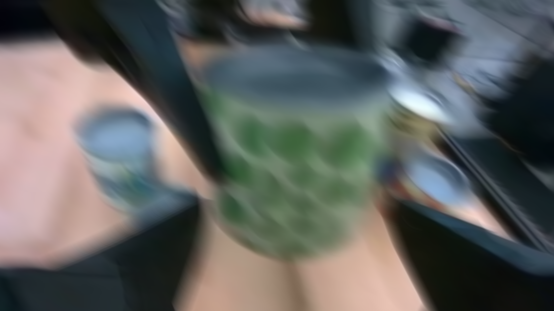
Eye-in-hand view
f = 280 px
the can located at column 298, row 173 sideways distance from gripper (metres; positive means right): -0.004
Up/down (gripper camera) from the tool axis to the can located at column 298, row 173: up
